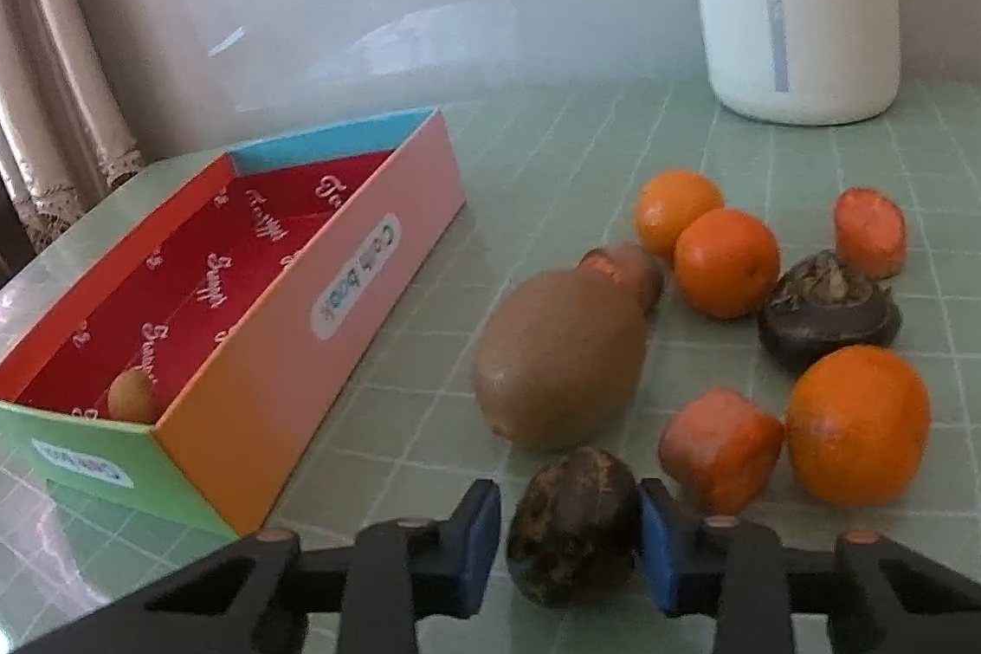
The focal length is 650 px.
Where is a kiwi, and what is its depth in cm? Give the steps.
Pixel: (560, 353)
Edges: (517, 444), (601, 275)
Size in pixels = √((601 - 517)² + (444 - 275)²) = 189 px
Physical size ≈ 5.6 cm
Distance = focal length · physical size / size in pixels = 650 · 5.6 / 189 = 19.3 cm
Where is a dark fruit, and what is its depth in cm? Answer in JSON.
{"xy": [824, 307], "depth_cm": 18.7}
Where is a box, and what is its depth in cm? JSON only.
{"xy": [252, 311], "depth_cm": 19.1}
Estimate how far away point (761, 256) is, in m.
0.21
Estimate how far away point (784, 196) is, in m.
0.29
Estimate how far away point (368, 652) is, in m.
0.06
